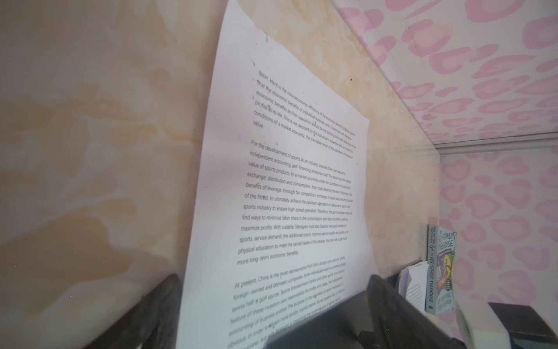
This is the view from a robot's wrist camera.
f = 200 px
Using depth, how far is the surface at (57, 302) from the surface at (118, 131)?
It comes to 6.4 cm.
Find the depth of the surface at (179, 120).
10.1 cm or so.
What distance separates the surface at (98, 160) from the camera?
Depth: 7.9 cm.
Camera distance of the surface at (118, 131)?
Looks like 8.4 cm.
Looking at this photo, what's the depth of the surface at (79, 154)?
Maybe 7.6 cm.
